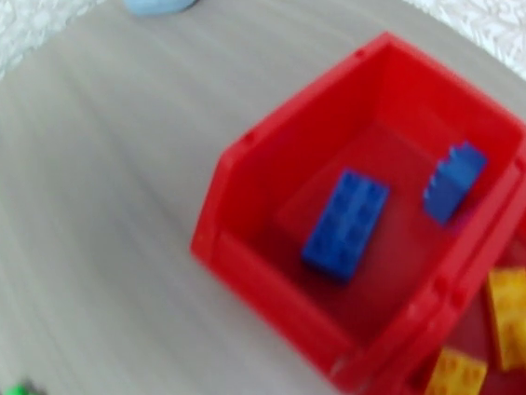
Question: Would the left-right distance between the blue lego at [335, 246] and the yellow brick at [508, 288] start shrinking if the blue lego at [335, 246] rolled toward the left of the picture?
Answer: no

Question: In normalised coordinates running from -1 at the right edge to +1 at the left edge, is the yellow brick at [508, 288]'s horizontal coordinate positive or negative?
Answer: negative

